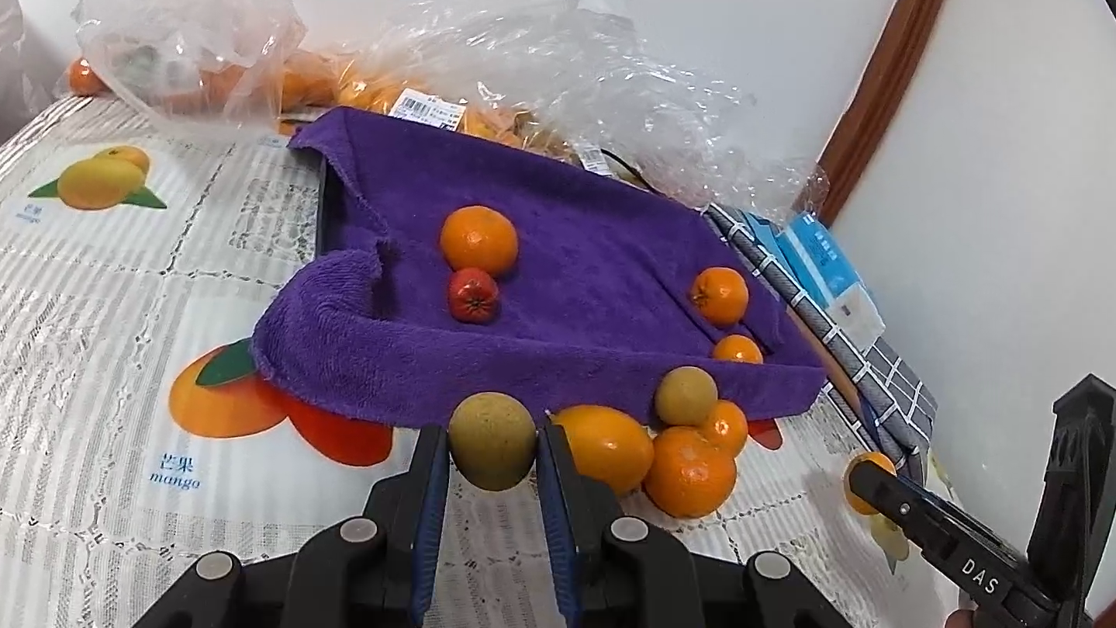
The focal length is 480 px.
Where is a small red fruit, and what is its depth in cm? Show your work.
Position in the image: (470, 288)
Edges: (447, 295), (498, 295)
Size in the image = 498 - 447 = 51 px
Actual size ≈ 2.3 cm
Distance from the camera = focal length * actual size / size in the image = 480 * 2.3 / 51 = 21.6 cm
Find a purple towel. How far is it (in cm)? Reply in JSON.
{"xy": [363, 337], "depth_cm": 14.5}
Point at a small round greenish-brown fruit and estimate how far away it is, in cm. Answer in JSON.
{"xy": [492, 435], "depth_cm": 11.0}
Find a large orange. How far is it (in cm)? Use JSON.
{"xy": [690, 481], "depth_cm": 16.9}
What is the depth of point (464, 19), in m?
0.401
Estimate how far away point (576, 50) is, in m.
0.435
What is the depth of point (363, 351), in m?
0.147
